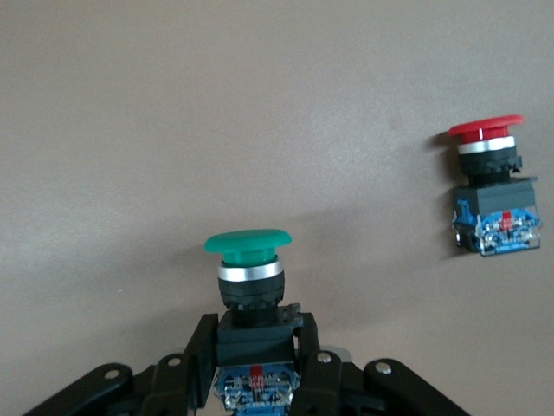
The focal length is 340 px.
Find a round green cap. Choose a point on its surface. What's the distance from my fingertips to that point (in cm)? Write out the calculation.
Where the fingertips would meet: pixel (256, 331), depth ≈ 16.4 cm
Round green cap: pixel (248, 243), depth ≈ 13.9 cm
Ahead = object depth - fingertip depth = 13.9 - 16.4 = -2.5 cm
Right of the fingertips ≈ -0.2 cm
Down from the fingertips ≈ -4.5 cm
Straight-line distance = √(ahead² + right² + down²) = √((-2.5)² + (-0.2)² + (-4.5)²) = 5.2 cm
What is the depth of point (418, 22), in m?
0.210
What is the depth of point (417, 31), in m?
0.210
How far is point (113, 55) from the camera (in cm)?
21.3
